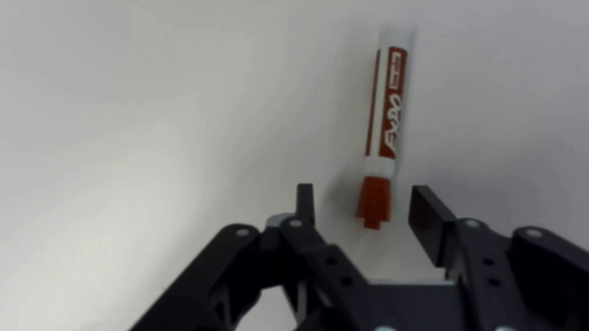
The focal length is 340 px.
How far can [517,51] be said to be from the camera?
216mm

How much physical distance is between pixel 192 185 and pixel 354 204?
0.094 metres

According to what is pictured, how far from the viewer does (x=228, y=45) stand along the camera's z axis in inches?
8.31

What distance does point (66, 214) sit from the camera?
19.3 cm

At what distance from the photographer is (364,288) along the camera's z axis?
3.31 inches

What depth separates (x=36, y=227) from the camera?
0.192m

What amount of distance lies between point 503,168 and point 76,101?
25.6 cm

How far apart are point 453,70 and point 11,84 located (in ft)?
0.867

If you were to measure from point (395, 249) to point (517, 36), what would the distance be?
0.156m

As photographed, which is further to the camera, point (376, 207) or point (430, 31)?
point (430, 31)

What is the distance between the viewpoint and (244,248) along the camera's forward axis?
0.356 ft

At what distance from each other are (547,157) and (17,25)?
0.330 meters

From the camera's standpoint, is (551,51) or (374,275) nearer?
(374,275)

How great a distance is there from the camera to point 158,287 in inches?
7.44

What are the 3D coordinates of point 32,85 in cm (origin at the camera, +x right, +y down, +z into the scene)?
(-15.4, -4.7, 20.4)

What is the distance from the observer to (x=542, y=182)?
205 mm

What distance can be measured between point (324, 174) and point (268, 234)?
0.270 feet

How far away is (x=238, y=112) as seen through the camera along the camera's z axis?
20.5 cm

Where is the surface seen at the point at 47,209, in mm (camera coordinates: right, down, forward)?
(-137, 24, 193)

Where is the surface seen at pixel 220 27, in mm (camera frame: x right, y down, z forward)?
(-46, -85, 213)
